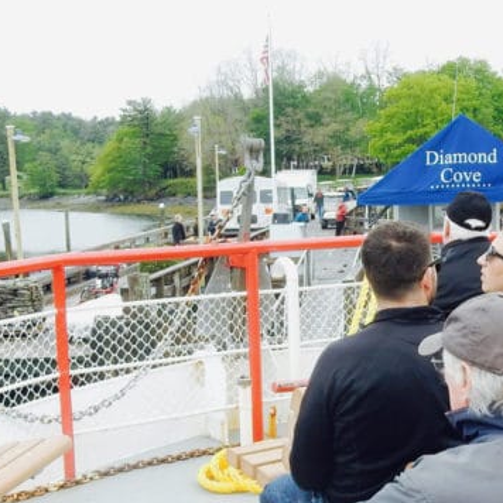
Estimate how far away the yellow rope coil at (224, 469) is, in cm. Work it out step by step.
Endpoints: (197, 483), (259, 483)
Actual size: about 29.5 cm
Apparent size = 259 - 197 = 62 px
Focal length: about 910 px
Distance = focal length * actual size / apparent size = 910 * 29.5 / 62 = 433.0 cm
